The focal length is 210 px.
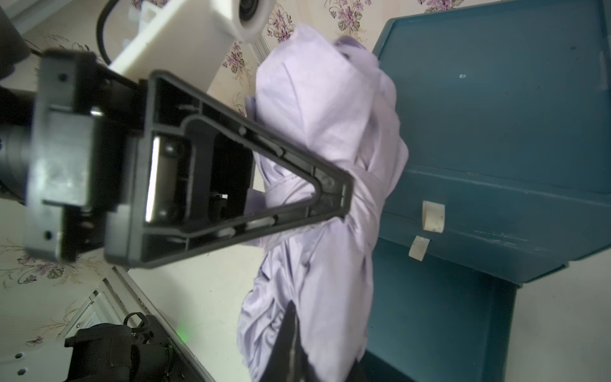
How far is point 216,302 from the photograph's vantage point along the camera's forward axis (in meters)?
0.40

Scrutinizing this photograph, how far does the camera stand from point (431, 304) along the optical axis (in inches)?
11.24

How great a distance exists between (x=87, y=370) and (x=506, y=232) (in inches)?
18.05

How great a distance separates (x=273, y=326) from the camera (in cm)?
9.3

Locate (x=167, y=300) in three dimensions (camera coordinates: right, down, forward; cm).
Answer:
(-28.6, 21.1, 43.8)

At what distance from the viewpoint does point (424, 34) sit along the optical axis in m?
0.21

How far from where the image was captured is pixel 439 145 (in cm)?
15.0

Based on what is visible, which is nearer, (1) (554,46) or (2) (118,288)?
(1) (554,46)

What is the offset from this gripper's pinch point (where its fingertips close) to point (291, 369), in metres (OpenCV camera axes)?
(-0.005, -0.004, -0.035)

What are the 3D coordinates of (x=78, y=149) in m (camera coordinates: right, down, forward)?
(-0.073, -0.012, 0.068)

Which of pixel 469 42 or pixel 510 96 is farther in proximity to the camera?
pixel 469 42

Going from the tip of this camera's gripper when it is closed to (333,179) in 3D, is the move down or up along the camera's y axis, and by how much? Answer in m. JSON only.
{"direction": "up", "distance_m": 0.054}

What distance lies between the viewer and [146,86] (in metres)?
0.08

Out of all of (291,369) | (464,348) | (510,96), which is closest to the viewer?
(291,369)

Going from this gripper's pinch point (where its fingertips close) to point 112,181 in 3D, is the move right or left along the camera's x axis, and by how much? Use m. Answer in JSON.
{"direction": "left", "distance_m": 0.069}

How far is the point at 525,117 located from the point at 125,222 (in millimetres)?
224

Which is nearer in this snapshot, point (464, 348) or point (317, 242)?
point (317, 242)

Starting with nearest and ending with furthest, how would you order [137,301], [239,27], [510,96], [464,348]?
[239,27]
[510,96]
[464,348]
[137,301]

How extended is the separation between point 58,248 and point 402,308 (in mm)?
337

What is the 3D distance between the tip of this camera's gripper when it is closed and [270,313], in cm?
1.7

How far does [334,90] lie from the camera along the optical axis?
0.259ft

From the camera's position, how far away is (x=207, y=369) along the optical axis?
345mm

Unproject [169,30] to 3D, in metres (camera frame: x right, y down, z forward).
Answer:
(-0.057, -0.062, 0.089)

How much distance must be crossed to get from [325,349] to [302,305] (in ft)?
0.05

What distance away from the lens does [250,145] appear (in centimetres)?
8.3

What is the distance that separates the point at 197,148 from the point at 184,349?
43.4cm
